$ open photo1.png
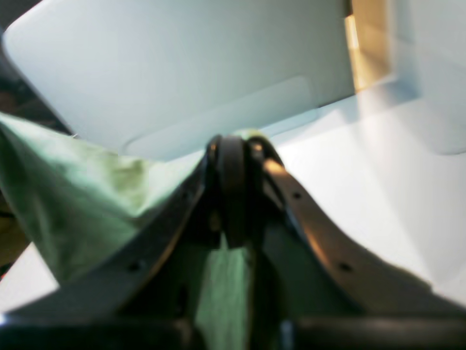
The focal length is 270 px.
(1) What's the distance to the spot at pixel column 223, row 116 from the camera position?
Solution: The spot at pixel column 223, row 116 appears at a camera distance of 68.0 cm.
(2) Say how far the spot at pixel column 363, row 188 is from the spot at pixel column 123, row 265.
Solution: The straight-line distance between the spot at pixel column 363, row 188 and the spot at pixel column 123, row 265 is 41.3 cm.
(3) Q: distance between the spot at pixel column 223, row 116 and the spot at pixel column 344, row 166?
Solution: The 3D distance between the spot at pixel column 223, row 116 and the spot at pixel column 344, row 166 comes to 33.7 cm.
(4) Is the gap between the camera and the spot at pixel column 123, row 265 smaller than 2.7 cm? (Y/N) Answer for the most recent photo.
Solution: N
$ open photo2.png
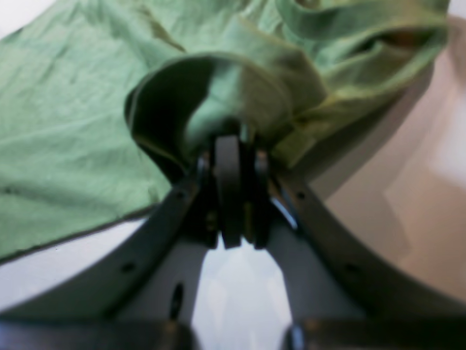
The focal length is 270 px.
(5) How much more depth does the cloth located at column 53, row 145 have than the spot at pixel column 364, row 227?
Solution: The range offset of the cloth located at column 53, row 145 beyond the spot at pixel column 364, row 227 is 15.2 cm.
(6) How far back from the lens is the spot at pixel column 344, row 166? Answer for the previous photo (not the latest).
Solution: The depth of the spot at pixel column 344, row 166 is 46.2 cm.
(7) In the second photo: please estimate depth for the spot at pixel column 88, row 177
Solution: Seen from the camera, the spot at pixel column 88, row 177 lies at a depth of 25.3 cm.
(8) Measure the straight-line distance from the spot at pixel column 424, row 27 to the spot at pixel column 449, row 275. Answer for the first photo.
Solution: Taking depth into account, the spot at pixel column 424, row 27 and the spot at pixel column 449, row 275 are 39.3 cm apart.
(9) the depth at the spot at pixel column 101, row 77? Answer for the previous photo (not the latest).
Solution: Relative to the camera, the spot at pixel column 101, row 77 sits at a depth of 63.3 cm.
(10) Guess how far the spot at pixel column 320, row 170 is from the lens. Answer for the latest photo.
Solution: Seen from the camera, the spot at pixel column 320, row 170 lies at a depth of 16.1 cm.
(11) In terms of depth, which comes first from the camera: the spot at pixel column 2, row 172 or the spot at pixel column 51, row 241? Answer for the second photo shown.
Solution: Between the spot at pixel column 2, row 172 and the spot at pixel column 51, row 241, the one closer to the camera is the spot at pixel column 51, row 241.
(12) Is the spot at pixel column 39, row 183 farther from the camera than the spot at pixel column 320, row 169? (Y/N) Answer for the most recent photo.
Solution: Y
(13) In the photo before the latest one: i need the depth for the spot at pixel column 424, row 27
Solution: Judging by eye, the spot at pixel column 424, row 27 is 42.4 cm from the camera.
